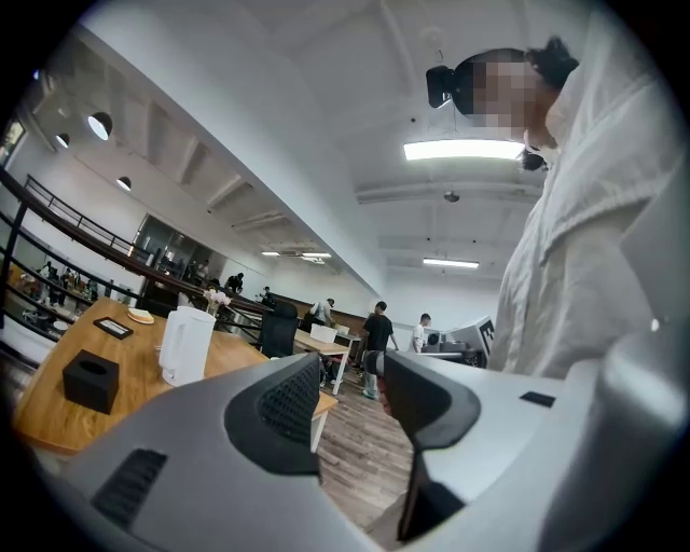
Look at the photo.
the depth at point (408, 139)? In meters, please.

1.85 meters

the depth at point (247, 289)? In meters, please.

6.04 meters

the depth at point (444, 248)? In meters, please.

3.72 meters

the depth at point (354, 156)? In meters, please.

2.38 meters

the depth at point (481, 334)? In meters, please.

0.17 meters

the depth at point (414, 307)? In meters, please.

4.44 meters

